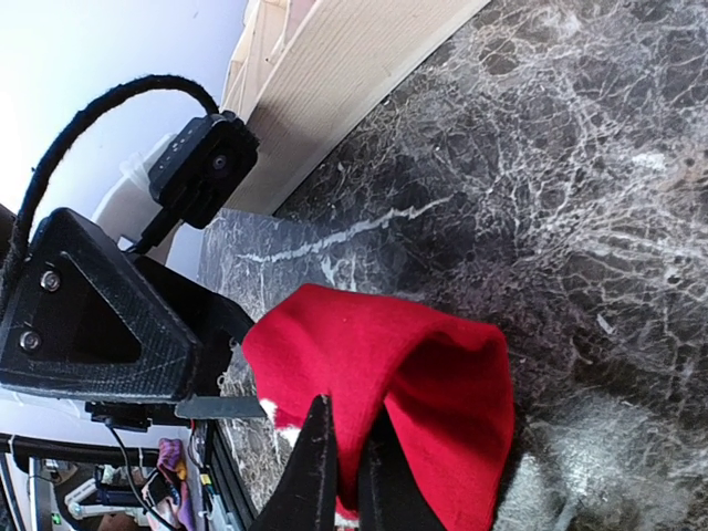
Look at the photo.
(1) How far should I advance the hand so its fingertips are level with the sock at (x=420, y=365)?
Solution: 1.7cm
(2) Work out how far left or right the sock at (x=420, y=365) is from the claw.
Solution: right by 2.0cm
